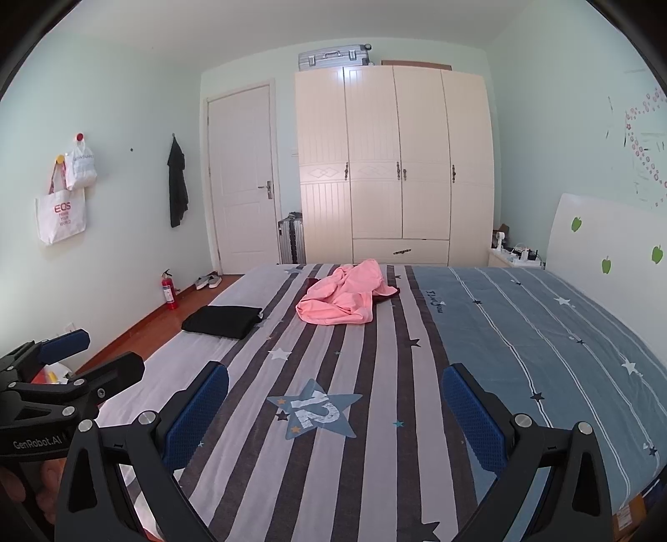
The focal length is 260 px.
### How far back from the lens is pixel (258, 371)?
About 656 mm.

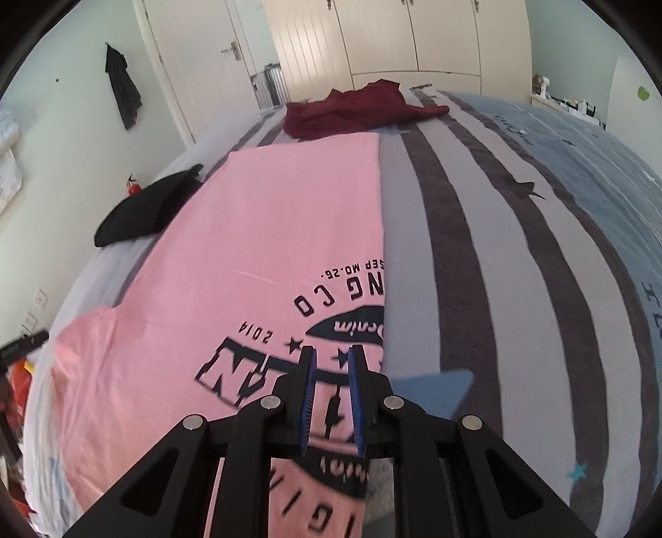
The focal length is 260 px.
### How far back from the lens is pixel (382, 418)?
About 76 mm.

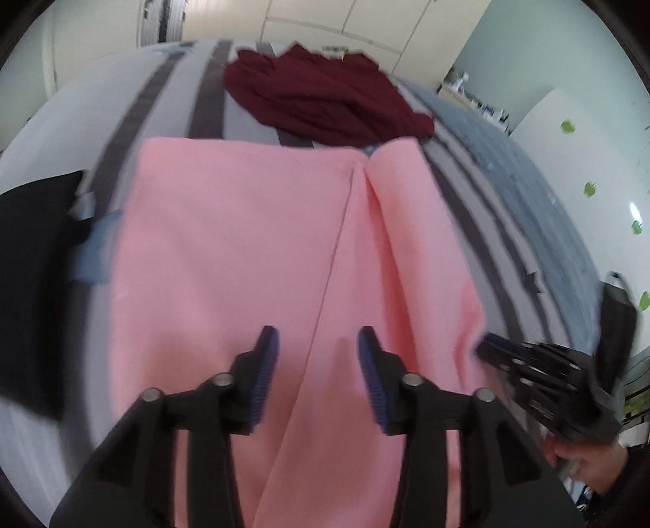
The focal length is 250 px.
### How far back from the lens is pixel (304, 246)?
About 185 mm.

